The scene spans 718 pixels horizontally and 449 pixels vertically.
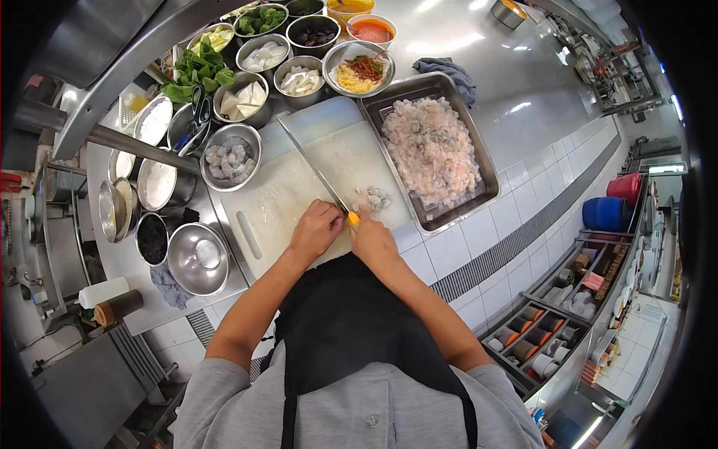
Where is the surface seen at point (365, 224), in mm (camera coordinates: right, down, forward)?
(32, -6, 437)

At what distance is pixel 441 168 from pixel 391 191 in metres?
0.135

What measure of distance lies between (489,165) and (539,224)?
1918mm

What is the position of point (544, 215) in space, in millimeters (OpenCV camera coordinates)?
(1997, -125, 1694)

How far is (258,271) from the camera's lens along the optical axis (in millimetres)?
498

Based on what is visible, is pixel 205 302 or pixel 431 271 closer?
pixel 205 302

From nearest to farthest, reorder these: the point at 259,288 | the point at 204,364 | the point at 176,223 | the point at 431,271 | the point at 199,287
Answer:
1. the point at 204,364
2. the point at 259,288
3. the point at 199,287
4. the point at 176,223
5. the point at 431,271

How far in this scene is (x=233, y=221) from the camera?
48.4cm

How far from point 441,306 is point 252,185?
45.8 cm

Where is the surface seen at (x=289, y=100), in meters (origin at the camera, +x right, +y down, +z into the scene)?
(-0.145, -0.311, 0.486)

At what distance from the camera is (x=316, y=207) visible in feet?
1.469

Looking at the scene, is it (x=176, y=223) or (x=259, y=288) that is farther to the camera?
(x=176, y=223)

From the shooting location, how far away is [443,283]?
182.7cm

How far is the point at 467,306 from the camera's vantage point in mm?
1574

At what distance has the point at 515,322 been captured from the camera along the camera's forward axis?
1.314 meters

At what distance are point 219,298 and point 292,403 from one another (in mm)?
479

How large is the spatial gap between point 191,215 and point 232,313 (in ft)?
1.097

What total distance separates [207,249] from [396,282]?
46.3 cm

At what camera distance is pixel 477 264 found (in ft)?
6.124

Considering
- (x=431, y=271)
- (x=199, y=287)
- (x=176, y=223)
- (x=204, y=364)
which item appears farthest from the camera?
(x=431, y=271)

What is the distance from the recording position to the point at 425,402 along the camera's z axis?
16.4 centimetres

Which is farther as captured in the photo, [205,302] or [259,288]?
[205,302]

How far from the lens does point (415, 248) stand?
1.645 m
